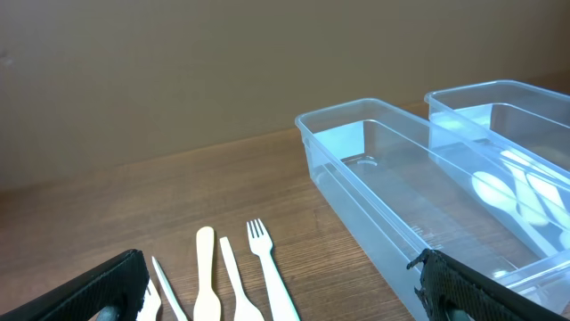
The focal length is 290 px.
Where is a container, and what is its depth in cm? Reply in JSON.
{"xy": [419, 193], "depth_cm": 38.5}
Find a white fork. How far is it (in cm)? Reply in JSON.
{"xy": [273, 280], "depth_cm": 30.0}
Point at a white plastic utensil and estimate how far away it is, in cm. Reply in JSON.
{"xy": [207, 306], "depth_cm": 28.4}
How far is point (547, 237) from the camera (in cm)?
26.1
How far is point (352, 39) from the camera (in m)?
0.563
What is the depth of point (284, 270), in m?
0.311
